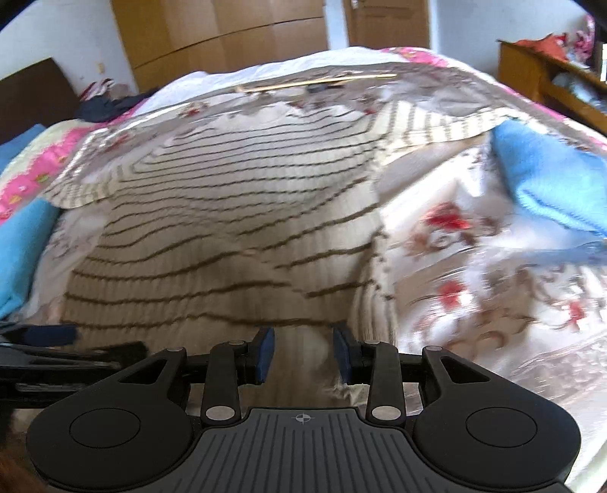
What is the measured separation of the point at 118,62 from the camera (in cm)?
152.7

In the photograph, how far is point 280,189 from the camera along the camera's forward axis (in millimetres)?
329

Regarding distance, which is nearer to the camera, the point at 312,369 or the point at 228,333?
the point at 312,369

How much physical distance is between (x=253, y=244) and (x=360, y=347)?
0.564 feet

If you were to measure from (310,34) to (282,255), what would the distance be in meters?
2.396

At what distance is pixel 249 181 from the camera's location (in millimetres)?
344

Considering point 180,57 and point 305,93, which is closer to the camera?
point 305,93

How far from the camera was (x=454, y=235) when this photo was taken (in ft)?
0.691

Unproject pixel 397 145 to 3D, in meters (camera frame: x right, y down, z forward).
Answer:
(0.126, -0.156, 0.341)

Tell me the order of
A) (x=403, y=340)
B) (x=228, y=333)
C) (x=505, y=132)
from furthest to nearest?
(x=505, y=132) → (x=228, y=333) → (x=403, y=340)

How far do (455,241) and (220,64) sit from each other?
2.448 metres

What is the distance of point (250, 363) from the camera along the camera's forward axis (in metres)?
0.085

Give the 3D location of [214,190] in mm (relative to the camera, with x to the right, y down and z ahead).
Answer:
(-114, -92, 343)

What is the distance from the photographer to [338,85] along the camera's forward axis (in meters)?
0.621

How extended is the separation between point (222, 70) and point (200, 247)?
93.12 inches

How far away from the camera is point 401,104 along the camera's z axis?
357 mm

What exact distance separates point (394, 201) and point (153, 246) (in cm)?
24.4

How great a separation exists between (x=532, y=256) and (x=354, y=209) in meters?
0.165

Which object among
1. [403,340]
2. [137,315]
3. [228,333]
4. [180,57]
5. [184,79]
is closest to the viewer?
[403,340]

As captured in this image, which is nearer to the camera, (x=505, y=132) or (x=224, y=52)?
(x=505, y=132)

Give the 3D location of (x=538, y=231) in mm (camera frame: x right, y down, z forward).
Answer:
(230, -30, 205)

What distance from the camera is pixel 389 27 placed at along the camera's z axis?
2.053 metres

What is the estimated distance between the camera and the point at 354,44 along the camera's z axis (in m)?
2.206
